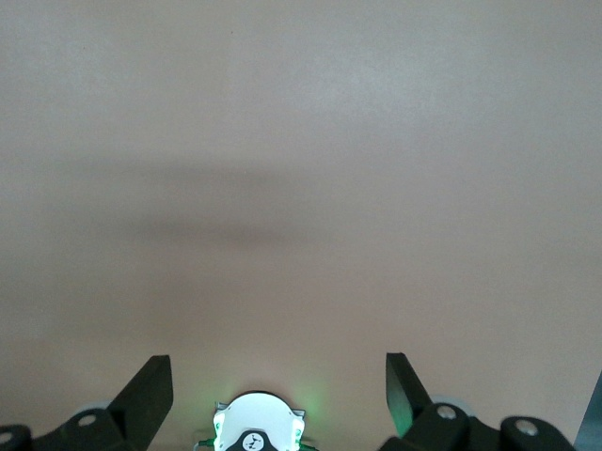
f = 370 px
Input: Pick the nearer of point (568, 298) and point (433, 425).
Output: Point (433, 425) is closer.
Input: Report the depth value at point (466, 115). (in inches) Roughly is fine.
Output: 23 in, roughly.
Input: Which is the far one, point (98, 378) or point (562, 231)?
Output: It would be point (98, 378).
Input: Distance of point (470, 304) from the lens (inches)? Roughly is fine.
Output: 27 in or so.
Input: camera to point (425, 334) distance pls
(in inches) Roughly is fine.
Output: Point (425, 334) sits about 28 in away.
